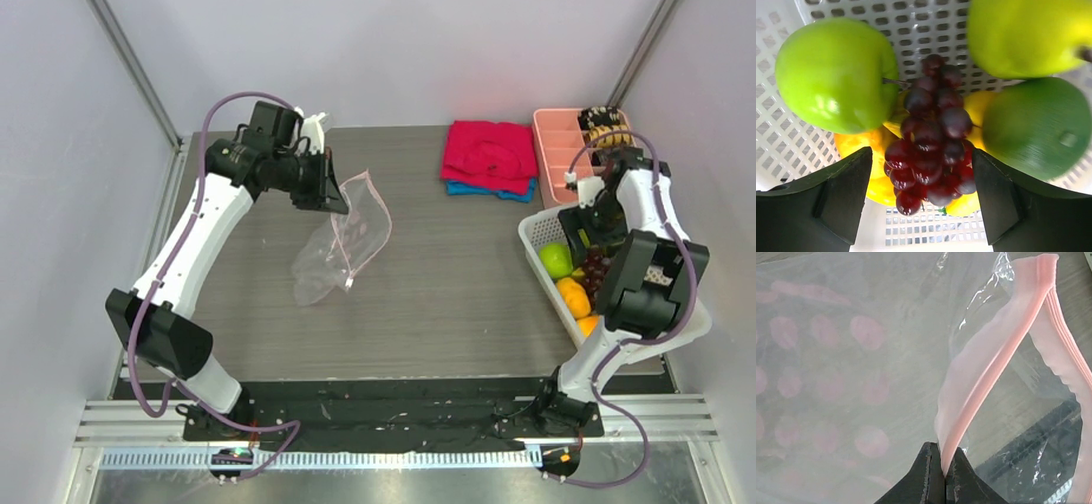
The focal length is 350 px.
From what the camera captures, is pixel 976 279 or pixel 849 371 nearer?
pixel 849 371

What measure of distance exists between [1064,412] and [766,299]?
18.00 inches

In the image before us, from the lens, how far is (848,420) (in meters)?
0.395

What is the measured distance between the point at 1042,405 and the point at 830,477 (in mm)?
330

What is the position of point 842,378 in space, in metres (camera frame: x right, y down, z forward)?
(-0.086, 0.001, 0.385)

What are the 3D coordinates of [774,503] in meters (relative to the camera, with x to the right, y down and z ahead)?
(-0.157, 0.132, 0.370)

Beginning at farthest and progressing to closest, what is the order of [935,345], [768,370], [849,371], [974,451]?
1. [974,451]
2. [935,345]
3. [849,371]
4. [768,370]

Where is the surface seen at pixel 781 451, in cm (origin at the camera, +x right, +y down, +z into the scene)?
(-14.7, 7.6, 36.7)

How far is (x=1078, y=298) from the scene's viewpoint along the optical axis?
0.533m

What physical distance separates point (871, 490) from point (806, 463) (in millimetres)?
85

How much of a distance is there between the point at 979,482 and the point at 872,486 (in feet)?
1.130

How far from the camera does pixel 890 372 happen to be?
0.408 m

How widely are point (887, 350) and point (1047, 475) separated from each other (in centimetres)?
35.7

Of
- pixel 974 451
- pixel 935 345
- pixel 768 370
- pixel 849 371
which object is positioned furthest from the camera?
pixel 974 451

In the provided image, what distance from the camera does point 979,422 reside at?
0.483 meters

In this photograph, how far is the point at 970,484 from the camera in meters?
0.094

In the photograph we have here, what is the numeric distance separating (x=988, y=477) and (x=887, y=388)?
0.218m

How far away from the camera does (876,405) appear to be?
407mm

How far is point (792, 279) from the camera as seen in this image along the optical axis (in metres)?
0.350

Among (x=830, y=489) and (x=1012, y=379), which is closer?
(x=830, y=489)

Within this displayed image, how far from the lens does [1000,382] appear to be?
1.602 ft

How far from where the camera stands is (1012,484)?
53.4 centimetres

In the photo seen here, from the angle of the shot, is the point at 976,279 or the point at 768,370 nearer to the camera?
the point at 768,370
